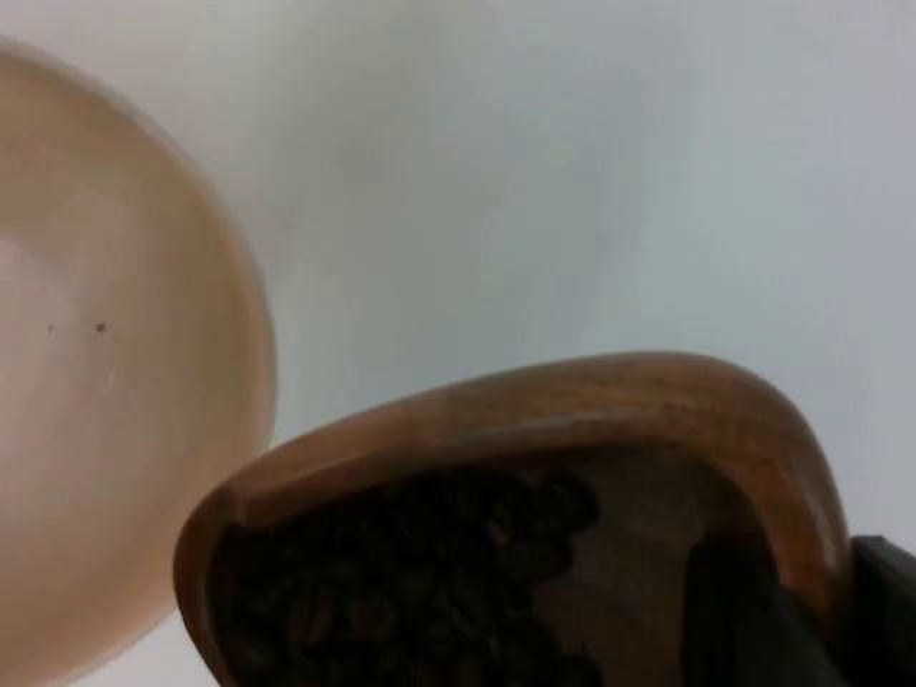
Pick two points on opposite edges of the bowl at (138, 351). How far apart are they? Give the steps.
Real size ≈ 17.8 cm
Opposite edges: (136, 118), (136, 637)
Size in pixels = 637 - 118 = 519 px
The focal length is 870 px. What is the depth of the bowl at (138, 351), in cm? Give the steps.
Depth = focal length · real size / size in pixels = 870 · 17.8 / 519 = 29.8 cm
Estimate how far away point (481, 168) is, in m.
0.336
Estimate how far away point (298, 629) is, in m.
0.136
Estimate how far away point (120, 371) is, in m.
0.299
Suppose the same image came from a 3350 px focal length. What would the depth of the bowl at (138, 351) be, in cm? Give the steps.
Depth = focal length · real size / size in pixels = 3350 · 17.8 / 519 = 114.9 cm
